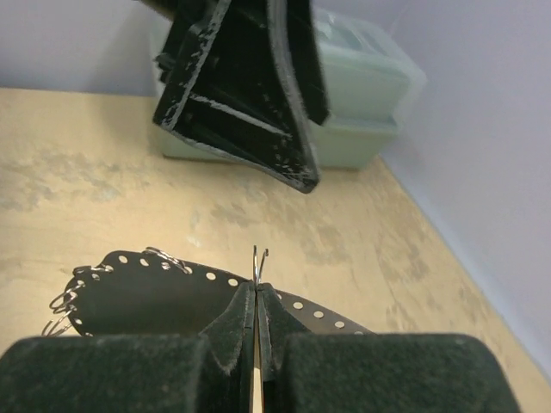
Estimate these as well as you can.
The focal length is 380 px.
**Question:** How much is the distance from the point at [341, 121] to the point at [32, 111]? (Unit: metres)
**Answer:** 0.479 m

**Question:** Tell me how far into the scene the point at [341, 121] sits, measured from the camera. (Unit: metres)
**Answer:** 0.611 m

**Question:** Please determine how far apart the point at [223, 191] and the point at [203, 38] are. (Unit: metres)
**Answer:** 0.437 m

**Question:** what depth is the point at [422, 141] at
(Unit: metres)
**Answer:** 0.767 m

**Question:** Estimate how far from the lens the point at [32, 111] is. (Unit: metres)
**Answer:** 0.551 m

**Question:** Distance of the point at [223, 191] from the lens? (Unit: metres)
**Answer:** 0.581 m

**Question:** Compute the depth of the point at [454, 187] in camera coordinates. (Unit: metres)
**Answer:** 0.712 m

